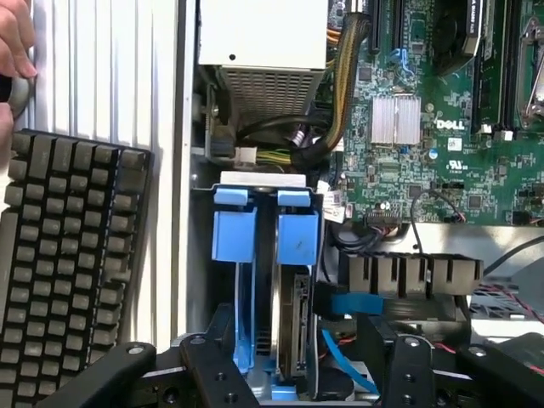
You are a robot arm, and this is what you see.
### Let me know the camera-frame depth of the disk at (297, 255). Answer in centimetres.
17.7

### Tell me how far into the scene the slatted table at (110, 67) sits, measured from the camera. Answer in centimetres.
33.2

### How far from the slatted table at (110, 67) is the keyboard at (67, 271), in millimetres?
202

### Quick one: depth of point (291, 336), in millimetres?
185

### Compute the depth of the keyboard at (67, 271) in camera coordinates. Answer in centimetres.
30.2

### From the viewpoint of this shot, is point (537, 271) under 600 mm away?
Yes

